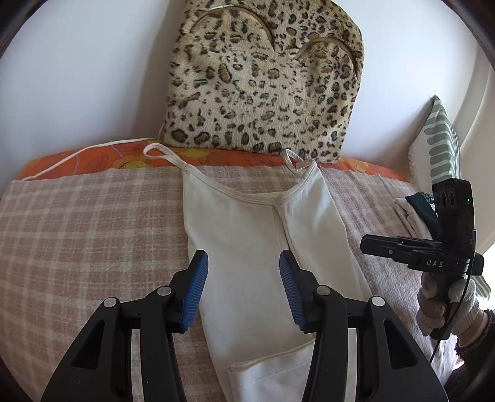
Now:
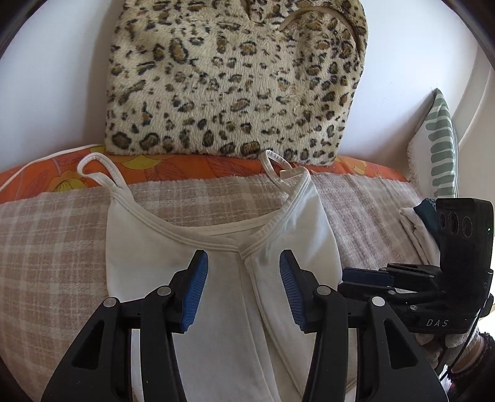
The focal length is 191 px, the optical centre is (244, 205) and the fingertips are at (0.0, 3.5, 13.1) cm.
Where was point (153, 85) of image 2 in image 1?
[206, 97]
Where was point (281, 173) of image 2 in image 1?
[297, 165]
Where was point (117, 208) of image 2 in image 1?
[191, 178]
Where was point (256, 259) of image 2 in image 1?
[285, 207]
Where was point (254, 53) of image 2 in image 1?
[278, 77]
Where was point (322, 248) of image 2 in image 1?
[326, 212]
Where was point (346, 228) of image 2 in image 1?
[345, 206]
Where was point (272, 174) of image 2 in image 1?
[290, 166]
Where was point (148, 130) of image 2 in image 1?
[201, 129]
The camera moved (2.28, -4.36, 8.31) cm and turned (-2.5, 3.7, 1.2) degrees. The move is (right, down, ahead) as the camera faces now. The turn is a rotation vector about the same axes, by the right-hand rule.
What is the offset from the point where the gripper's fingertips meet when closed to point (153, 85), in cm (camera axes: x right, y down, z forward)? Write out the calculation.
In image 1: (206, 97)
Lens distortion: too large to triangulate
Depth by eye ≈ 16.6 cm
Right of the camera ≈ -10.2 cm
Down from the camera ≈ -13.5 cm
From the fingertips = (right, down, depth) - fingertips = (-10.2, -13.5, 16.6) - (0.0, 3.5, 13.1) = (-10.2, -17.0, 3.5) cm
Between the fingers? no
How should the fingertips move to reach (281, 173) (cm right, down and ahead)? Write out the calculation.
In image 1: (297, 165)
Lens distortion: too large to triangulate
Depth by eye ≈ 23.5 cm
Right of the camera ≈ 4.7 cm
Down from the camera ≈ -3.9 cm
From the fingertips = (right, down, depth) - fingertips = (4.7, -3.9, 23.5) - (0.0, 3.5, 13.1) = (4.7, -7.4, 10.4) cm
Between the fingers? no
